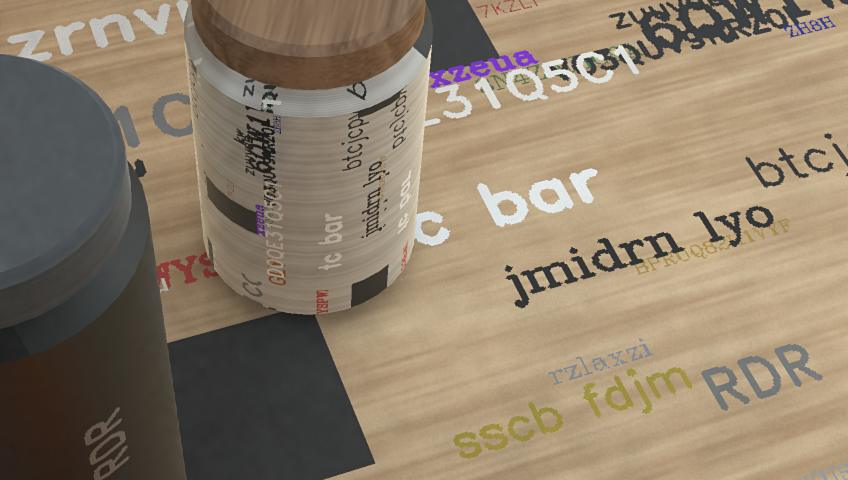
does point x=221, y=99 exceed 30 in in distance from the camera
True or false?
False
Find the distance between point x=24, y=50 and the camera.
18.9 in
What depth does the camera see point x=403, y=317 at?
16.7 in
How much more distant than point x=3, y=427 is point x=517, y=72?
8.4 in
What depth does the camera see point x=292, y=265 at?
15.6 in
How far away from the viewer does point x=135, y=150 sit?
18.0 in
